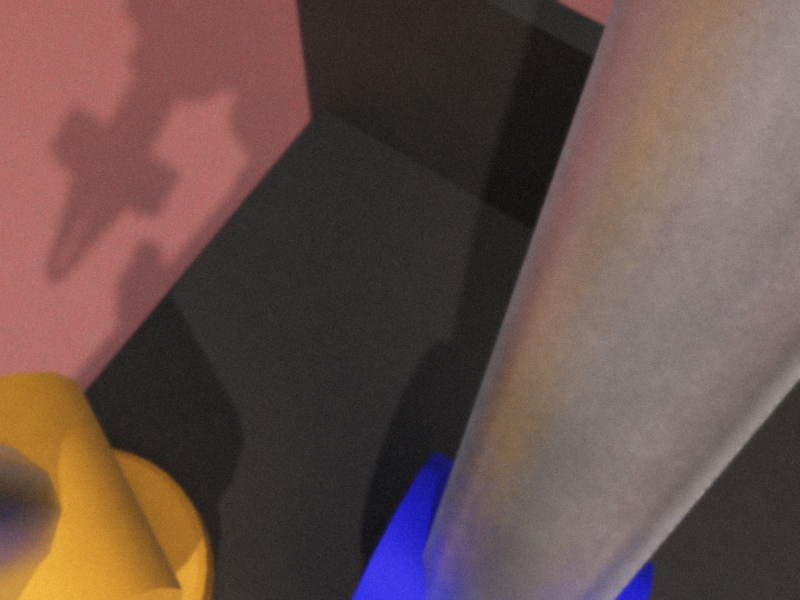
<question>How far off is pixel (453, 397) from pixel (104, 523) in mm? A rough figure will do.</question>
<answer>~253 mm</answer>
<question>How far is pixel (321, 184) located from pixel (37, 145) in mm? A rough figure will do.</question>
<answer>~1258 mm</answer>
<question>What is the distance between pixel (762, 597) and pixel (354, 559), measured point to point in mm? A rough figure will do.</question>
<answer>~236 mm</answer>
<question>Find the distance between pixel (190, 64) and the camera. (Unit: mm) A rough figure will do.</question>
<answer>~1880 mm</answer>
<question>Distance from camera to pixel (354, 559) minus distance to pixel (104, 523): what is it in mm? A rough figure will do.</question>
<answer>~150 mm</answer>
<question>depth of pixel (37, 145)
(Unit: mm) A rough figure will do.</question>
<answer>~1809 mm</answer>
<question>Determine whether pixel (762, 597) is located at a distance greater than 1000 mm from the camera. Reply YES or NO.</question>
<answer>NO</answer>
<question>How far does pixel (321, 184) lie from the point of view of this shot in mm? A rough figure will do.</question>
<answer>~706 mm</answer>
